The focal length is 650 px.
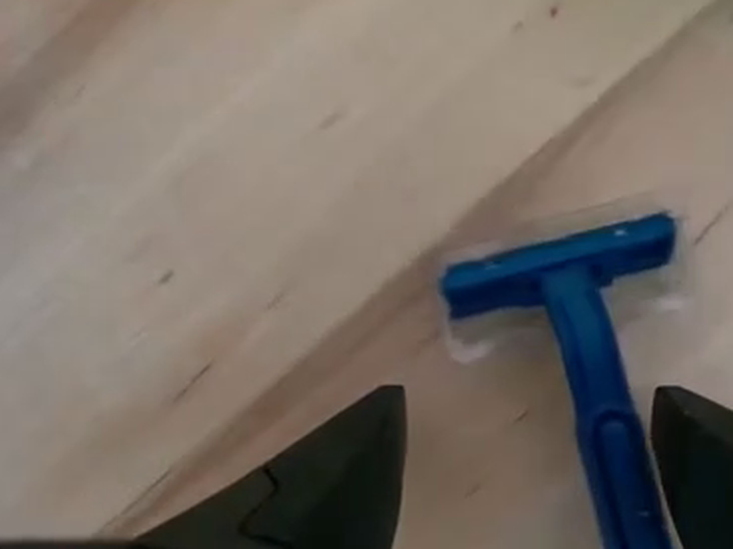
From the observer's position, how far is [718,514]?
0.076 metres

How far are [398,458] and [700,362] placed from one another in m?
0.058

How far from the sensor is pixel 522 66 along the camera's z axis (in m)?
0.120

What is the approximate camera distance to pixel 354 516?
7.8cm

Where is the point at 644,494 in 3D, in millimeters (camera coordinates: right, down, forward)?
(43, 35, 95)

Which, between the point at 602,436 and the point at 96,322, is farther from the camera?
the point at 96,322

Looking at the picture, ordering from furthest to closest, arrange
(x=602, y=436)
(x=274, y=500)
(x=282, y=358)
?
(x=282, y=358), (x=602, y=436), (x=274, y=500)

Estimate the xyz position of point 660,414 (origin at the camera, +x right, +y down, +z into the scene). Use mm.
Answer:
(47, 22, 96)

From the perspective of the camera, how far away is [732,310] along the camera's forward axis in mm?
110

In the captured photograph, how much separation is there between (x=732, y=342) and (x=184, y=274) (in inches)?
3.97

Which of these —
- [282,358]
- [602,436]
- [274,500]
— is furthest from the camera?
[282,358]

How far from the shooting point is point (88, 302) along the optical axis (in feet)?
0.412

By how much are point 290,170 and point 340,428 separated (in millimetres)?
54

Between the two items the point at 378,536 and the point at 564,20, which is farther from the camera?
the point at 564,20

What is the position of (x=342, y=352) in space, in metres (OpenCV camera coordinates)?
(-0.004, 0.014, 0.119)

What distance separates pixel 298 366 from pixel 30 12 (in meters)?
0.083

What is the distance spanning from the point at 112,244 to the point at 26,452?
40mm

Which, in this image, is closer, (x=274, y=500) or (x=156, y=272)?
(x=274, y=500)

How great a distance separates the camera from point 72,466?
0.402ft

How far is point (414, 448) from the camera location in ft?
0.377

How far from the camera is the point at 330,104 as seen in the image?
0.124 m

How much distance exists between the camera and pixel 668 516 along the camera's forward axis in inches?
3.90

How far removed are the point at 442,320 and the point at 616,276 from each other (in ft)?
0.104
